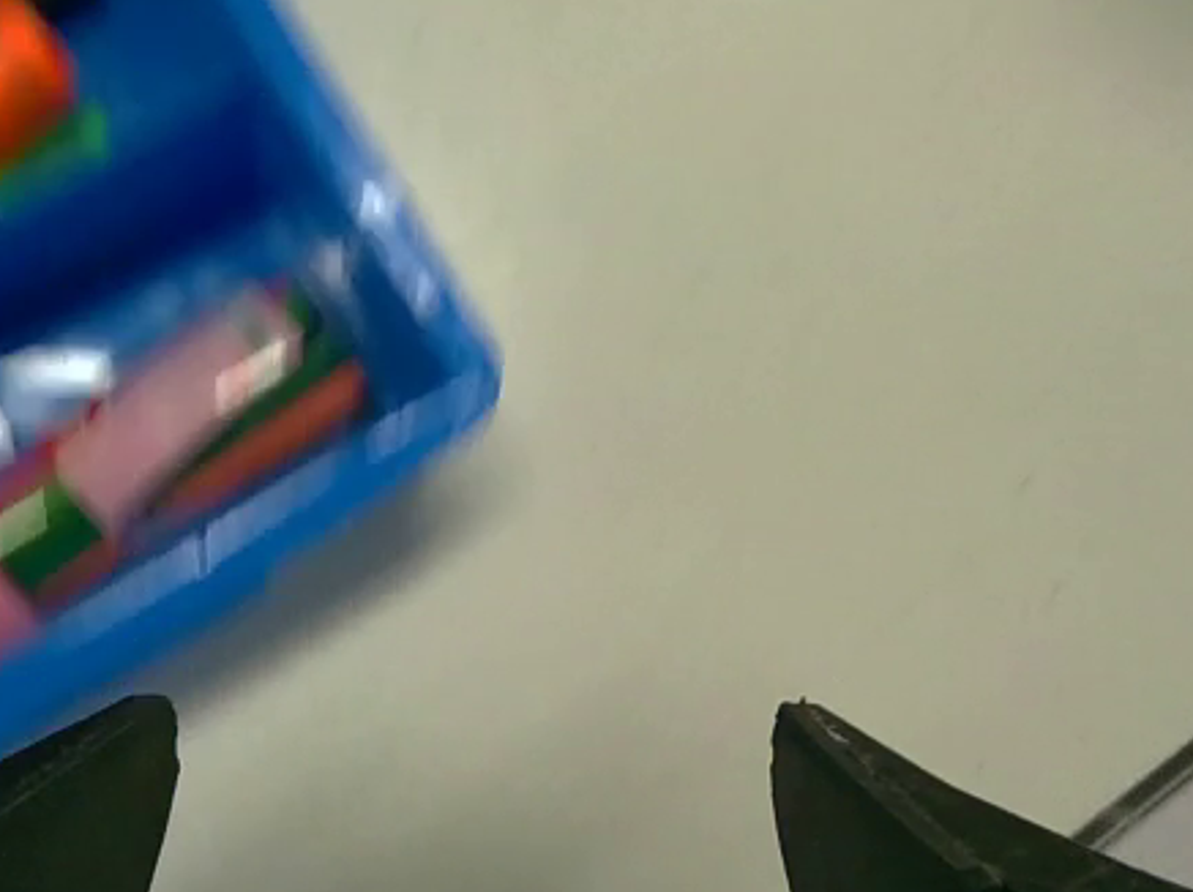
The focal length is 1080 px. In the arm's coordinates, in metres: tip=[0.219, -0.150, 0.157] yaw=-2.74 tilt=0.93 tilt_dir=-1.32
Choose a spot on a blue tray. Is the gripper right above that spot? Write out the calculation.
Blue tray: pixel (238, 156)
Where the gripper would land: (381, 681)
Gap right in the image ≈ -0.038 m
Gap up in the image ≈ 0.127 m
Image right, in the arm's axes = (cos(yaw), sin(yaw)) = (cos(-2.74), sin(-2.74)) = (-0.920, -0.391)
Image up, in the arm's axes = (-sin(yaw), cos(yaw)) = (0.391, -0.920)
Move = gap right · image right + gap up · image up = -0.038 · (-0.920, -0.391) + 0.127 · (0.391, -0.920) = (0.085, -0.102) m
Target = tip + move = (0.219, -0.150) + (0.085, -0.102) = (0.304, -0.252) m
Length of the move = √(0.085² + (-0.102)²) = 0.133 m
Lined up (within 0.02 m)? 0.133 ≥ 0.02, so no
